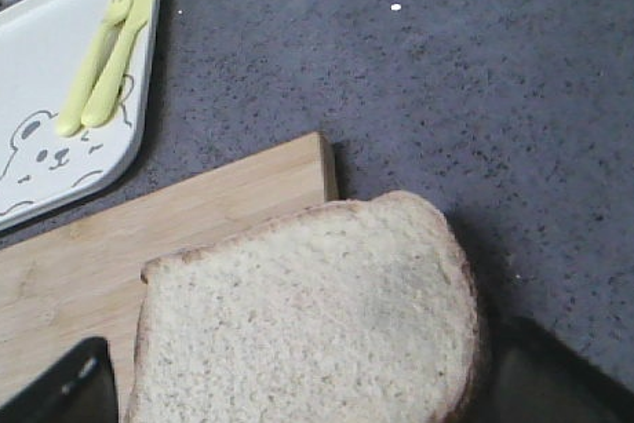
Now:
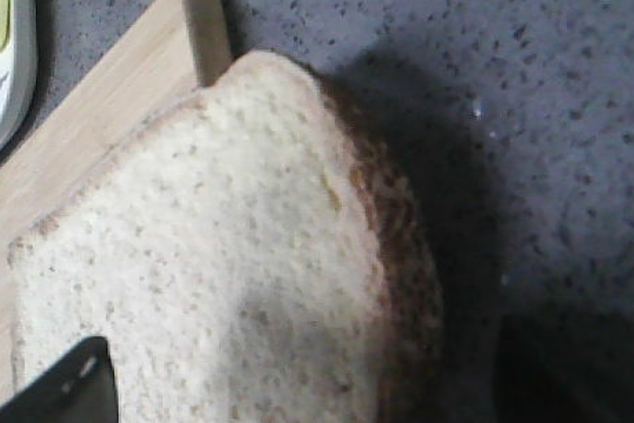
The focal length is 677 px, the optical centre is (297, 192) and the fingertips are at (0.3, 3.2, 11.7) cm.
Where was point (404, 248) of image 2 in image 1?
[484, 312]
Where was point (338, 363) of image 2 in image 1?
[439, 360]
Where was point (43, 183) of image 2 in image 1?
[152, 231]
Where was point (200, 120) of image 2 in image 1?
[352, 218]
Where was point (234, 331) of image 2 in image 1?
[365, 337]
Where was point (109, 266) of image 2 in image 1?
[255, 289]
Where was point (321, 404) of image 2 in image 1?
[425, 380]
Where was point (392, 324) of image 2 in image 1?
[478, 344]
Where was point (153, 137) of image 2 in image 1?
[311, 219]
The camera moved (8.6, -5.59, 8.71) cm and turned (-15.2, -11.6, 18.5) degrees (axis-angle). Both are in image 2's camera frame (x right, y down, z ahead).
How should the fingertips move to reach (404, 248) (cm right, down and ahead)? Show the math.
In image 1: (484, 312)
Lens distortion: small
Corrected for the turn = (484, 312) rotated by (15.2, 11.6, -18.5) degrees = (643, 41)
Shift in x = 643 - 404 = 239 px
Pixels from centre = 643 - 297 = 346 px
Depth = (focal length · move right - pixels from centre · move ahead) / shift = (677 · 8.6 - 346 · 8.71) / 239 = (5822.2 - 3013.66) / 239 = 2808.54 / 239 = 11.8 cm
Right of the camera = (x - centre x) · depth / focal length = (404 - 297) · 11.8 / 677 = 1.9 cm
Down from the camera = (y - centre y) · depth / focal length = (248 - 192) · 11.8 / 677 = 1.0 cm
From the fingertips = (right, down, depth) - fingertips = (1.9, 1.0, 11.8) - (0.3, 3.2, 11.7) = (1.6, -2.2, 0.1) cm
If I closed now, would that point be between the fingertips? no
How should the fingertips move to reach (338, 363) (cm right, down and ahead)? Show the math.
In image 1: (439, 360)
Lens distortion: small
Corrected for the turn = (439, 360) rotated by (15.2, 11.6, -18.5) degrees = (604, 106)
Shift in x = 604 - 338 = 266 px
Pixels from centre = 604 - 297 = 307 px
Depth = (focal length · move right - pixels from centre · move ahead) / shift = (677 · 8.6 - 307 · 8.71) / 266 = (5822.2 - 2673.97) / 266 = 3148.23 / 266 = 11.8 cm
Right of the camera = (x - centre x) · depth / focal length = (338 - 297) · 11.8 / 677 = 0.7 cm
Down from the camera = (y - centre y) · depth / focal length = (363 - 192) · 11.8 / 677 = 3.0 cm
From the fingertips = (right, down, depth) - fingertips = (0.7, 3.0, 11.8) - (0.3, 3.2, 11.7) = (0.4, -0.2, 0.1) cm
If I closed now, would that point be between the fingertips? yes
